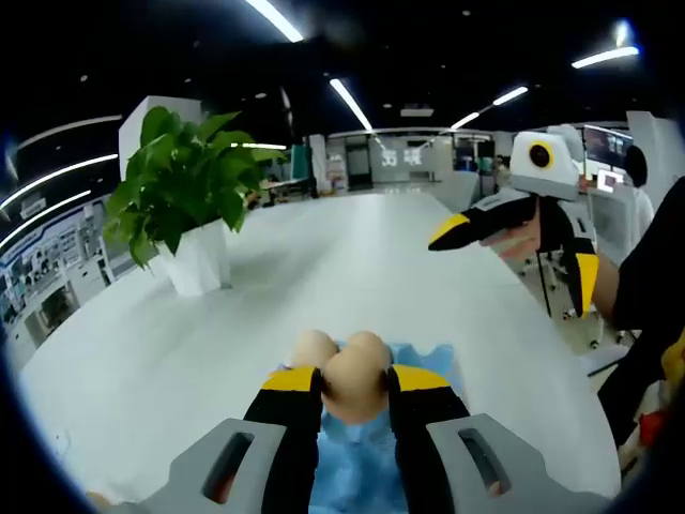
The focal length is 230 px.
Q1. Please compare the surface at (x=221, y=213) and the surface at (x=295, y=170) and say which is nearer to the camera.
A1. surface at (x=221, y=213)

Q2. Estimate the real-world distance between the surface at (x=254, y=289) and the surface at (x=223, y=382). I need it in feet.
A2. 0.7

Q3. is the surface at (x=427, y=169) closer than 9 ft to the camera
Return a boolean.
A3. false

